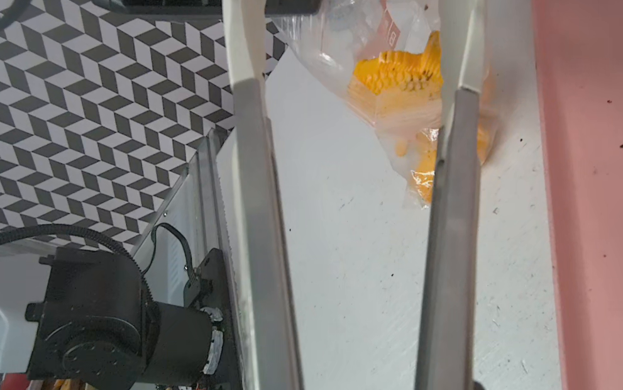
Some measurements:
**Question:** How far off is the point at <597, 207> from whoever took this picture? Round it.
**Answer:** 18 centimeters

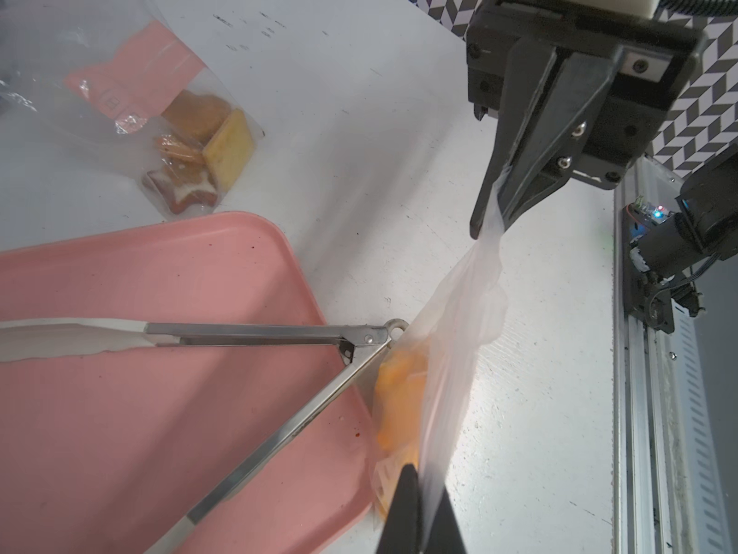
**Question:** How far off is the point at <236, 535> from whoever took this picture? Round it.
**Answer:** 17 centimeters

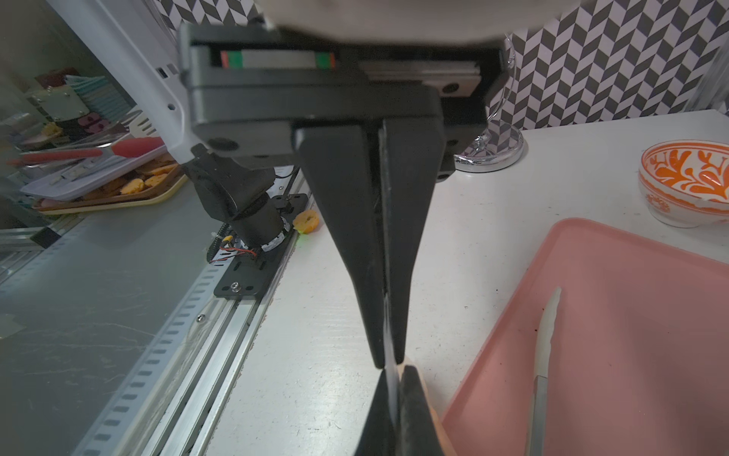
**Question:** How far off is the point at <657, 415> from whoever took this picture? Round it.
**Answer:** 19 centimeters

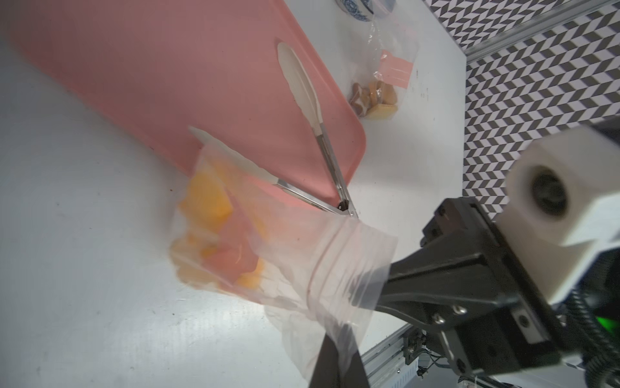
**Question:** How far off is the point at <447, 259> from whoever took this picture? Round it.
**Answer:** 13 centimeters

